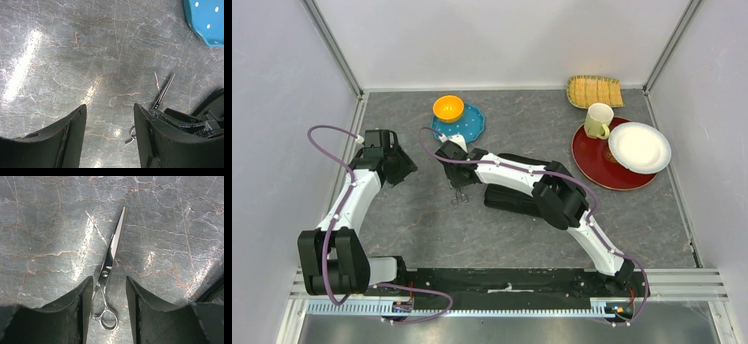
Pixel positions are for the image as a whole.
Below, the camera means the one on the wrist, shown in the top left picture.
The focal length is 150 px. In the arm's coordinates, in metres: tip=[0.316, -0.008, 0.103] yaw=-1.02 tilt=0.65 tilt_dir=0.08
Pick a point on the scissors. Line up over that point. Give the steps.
Scissors: pixel (165, 89)
Spot straight below the gripper: (91, 84)
Gap right in the picture ≈ 0.147 m
Gap up in the picture ≈ -0.023 m
Picture right, in the arm's axes = (cos(yaw), sin(yaw)) = (cos(-1.02), sin(-1.02)) = (0.523, -0.852)
Picture up, in the arm's axes = (-sin(yaw), cos(yaw)) = (0.852, 0.523)
Move = gap right * picture right + gap up * picture up = 0.147 * (0.523, -0.852) + (-0.023) * (0.852, 0.523) = (0.057, -0.137) m
New position = tip + move = (0.316, -0.008) + (0.057, -0.137) = (0.373, -0.145) m
Length of the move = sqrt(0.057^2 + (-0.137)^2) = 0.148 m
Lined up before the move (within 0.02 m)? 0.148 >= 0.02, so no
